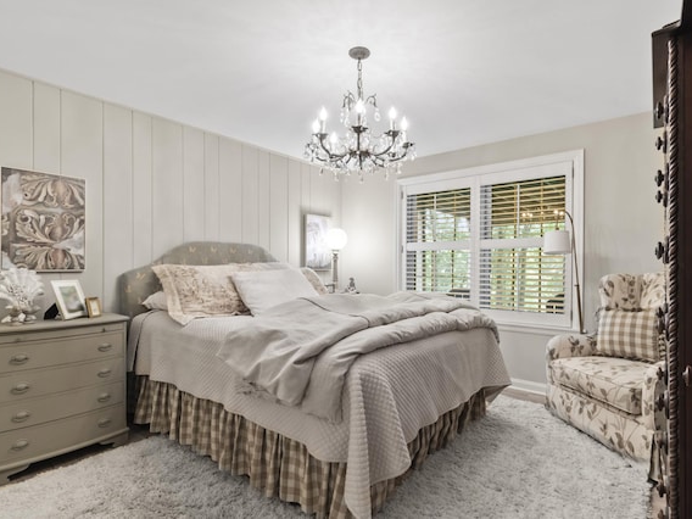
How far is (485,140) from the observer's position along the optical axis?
4.10 metres

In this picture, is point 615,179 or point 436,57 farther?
point 615,179

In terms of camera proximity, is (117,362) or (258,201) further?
(258,201)

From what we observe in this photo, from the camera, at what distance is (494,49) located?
236 cm

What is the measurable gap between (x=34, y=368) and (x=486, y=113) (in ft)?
11.8

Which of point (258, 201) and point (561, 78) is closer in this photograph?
point (561, 78)

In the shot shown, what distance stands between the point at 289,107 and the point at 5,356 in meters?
2.45

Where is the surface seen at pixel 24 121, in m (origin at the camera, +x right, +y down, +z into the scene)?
(-2.14, -0.92, 2.81)

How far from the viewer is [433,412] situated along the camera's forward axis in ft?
6.94

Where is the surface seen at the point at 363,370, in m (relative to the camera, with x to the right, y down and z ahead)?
(0.08, 0.49, 1.80)

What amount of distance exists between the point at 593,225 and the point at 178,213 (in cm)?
366

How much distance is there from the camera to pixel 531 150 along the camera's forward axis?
3897mm

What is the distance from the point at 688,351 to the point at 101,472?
2.79 meters

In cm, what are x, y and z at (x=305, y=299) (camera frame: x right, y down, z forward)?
(-26, 25, 265)

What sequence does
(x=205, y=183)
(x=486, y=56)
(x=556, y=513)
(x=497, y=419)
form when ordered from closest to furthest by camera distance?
(x=556, y=513) → (x=486, y=56) → (x=497, y=419) → (x=205, y=183)

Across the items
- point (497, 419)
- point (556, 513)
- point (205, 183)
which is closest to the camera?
point (556, 513)

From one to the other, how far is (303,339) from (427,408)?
717 millimetres

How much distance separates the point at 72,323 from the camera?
102 inches

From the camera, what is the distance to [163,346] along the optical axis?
2.83 metres

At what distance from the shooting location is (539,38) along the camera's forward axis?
2244 millimetres

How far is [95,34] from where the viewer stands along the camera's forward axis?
2304 millimetres

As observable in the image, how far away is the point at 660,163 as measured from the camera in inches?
126

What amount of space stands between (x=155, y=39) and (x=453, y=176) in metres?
3.07
